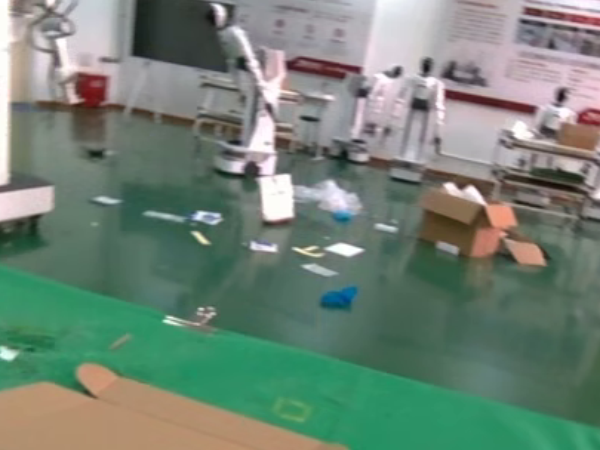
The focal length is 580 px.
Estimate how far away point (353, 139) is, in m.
6.698
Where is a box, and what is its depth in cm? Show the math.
Pixel: (465, 225)
Opposite edges: (423, 216), (501, 234)
Span in the image = √((501 − 423)² + (234 − 216)²) = 80 px
True span ≈ 61.5 cm
Depth = focal length × true span ÷ span in the image = 580 × 61.5 ÷ 80 = 445.9 cm
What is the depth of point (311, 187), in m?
5.538
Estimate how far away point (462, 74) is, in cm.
631.4
